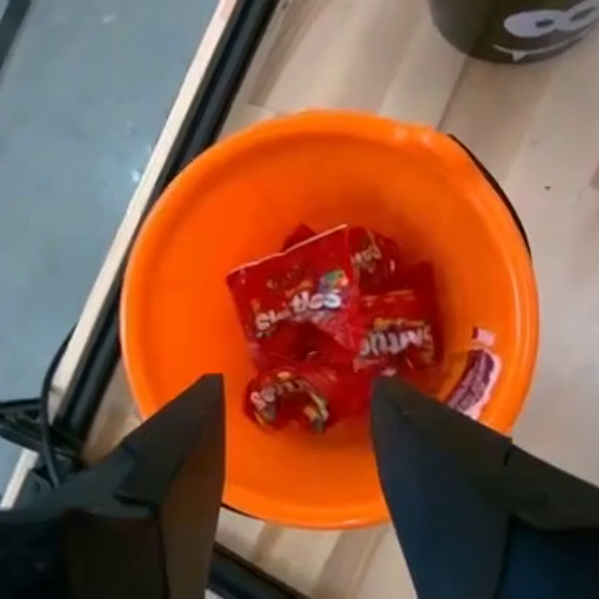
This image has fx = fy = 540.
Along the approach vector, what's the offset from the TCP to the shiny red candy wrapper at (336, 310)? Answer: 6.1 inches
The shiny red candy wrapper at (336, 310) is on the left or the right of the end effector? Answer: Right
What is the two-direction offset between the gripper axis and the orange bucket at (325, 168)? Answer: Right 0.9 inches / up 1.2 inches
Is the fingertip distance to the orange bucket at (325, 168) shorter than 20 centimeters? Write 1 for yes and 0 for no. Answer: 1
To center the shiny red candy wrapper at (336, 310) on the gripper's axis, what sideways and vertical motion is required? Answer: Right 1.3 inches / down 1.5 inches
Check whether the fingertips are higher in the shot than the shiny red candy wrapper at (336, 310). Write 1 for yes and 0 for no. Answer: 0
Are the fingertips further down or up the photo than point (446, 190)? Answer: Down
